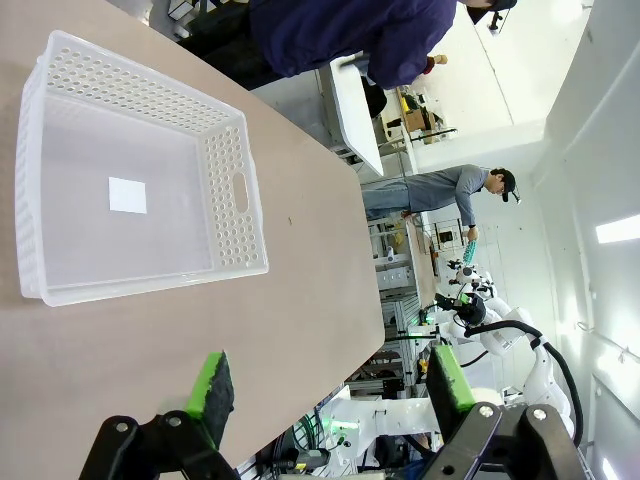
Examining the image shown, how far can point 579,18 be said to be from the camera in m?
2.368

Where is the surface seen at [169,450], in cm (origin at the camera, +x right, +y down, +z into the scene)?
(-3.9, 5.5, 8.3)

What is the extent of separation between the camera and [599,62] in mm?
2172

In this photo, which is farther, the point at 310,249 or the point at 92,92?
the point at 310,249

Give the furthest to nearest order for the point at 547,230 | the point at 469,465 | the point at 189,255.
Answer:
1. the point at 547,230
2. the point at 189,255
3. the point at 469,465

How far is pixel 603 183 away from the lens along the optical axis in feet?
8.901

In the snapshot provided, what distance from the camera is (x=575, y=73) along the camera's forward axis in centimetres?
269.8

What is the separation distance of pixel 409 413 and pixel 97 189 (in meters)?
0.923

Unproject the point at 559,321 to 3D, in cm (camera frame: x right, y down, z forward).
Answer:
(342.1, 101.9, 414.3)

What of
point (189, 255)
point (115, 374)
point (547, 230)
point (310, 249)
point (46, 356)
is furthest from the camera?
point (547, 230)

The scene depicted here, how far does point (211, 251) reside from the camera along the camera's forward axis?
20.94 inches

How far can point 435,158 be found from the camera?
4.249 metres

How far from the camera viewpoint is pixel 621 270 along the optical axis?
8.371 ft

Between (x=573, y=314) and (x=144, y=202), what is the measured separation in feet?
16.307

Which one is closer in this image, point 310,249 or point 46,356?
point 46,356

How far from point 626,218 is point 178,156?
3.554 m

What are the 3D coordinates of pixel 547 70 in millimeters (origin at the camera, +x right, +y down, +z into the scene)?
(2761, -2081, 3265)

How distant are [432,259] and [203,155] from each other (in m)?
2.873

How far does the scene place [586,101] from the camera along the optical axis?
266.3 cm

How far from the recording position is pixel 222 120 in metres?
0.504

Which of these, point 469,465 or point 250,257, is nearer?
point 469,465

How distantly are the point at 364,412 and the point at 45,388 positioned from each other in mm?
918

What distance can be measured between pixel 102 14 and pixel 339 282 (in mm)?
971
